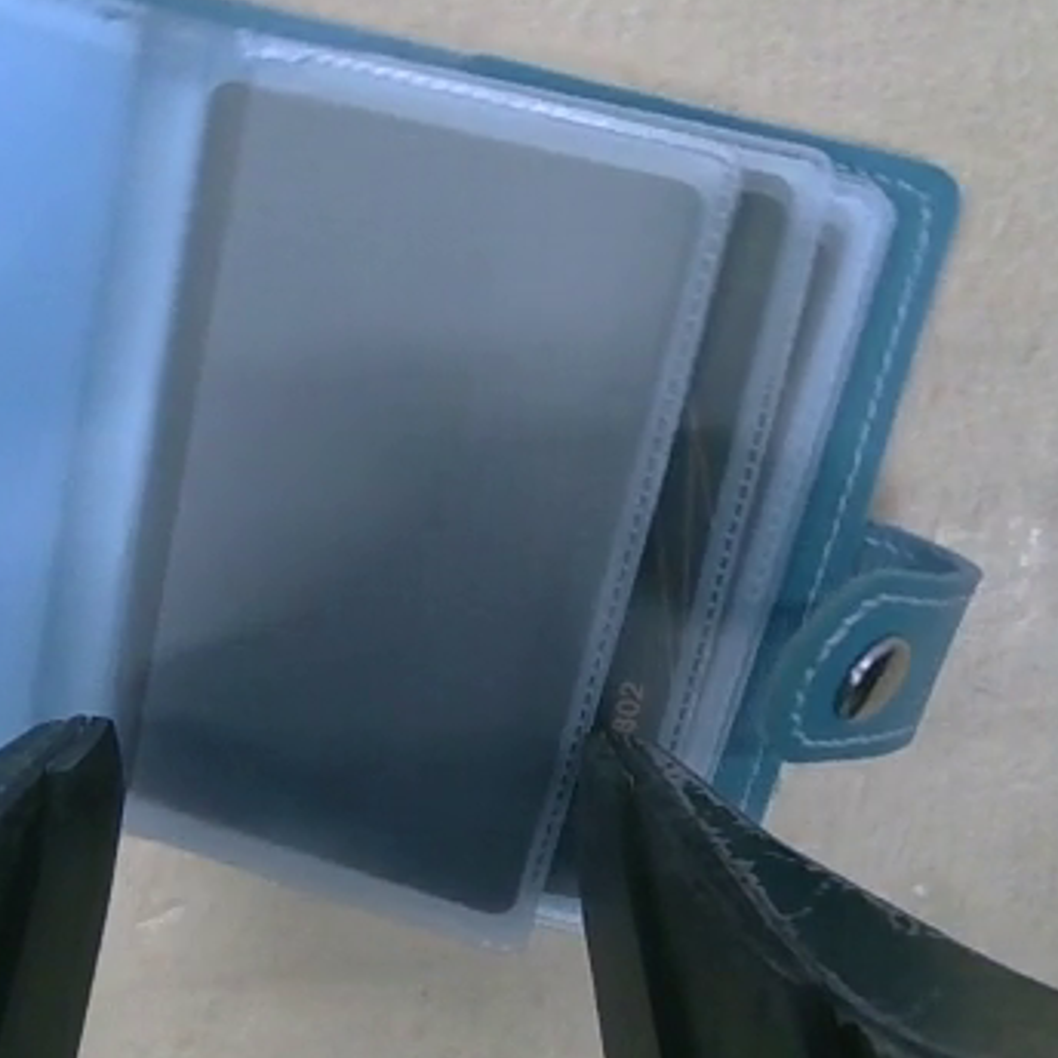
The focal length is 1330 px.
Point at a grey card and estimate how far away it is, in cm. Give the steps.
Location: (453, 259)
Edges: (298, 854), (487, 96)
Size in pixels = √((487 − 298)² + (854 − 96)²) = 781 px
Real size ≈ 9.3 cm
Distance = focal length × real size ÷ size in pixels = 1330 × 9.3 ÷ 781 = 15.8 cm
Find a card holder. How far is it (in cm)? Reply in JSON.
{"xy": [146, 352], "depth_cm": 15.4}
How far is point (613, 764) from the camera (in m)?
0.13
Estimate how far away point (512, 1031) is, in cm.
18.9
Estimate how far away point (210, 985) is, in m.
0.19
